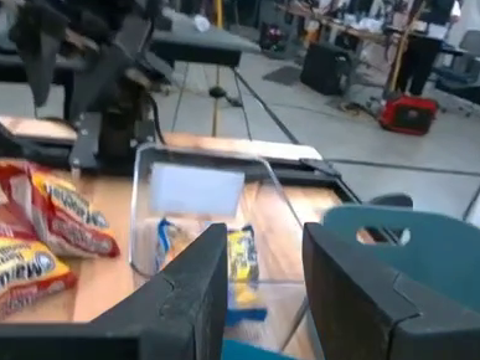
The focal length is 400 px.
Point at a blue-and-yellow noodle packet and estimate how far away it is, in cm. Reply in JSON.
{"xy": [247, 308], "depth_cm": 37.1}
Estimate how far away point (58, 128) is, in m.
0.695
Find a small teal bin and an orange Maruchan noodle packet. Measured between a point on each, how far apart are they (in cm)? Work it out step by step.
Small teal bin: at (450, 258), depth ≈ 41.2 cm
Orange Maruchan noodle packet: at (70, 224), depth ≈ 39.0 cm
Gap across the image ≈ 38.7 cm
Depth gap = 41.2 - 39.0 = 2.2 cm
Straight-line distance = √(gap across the image² + depth gap²) = √(38.7² + 2.2²) = 38.8 cm
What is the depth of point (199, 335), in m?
0.060
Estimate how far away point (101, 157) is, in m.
0.590
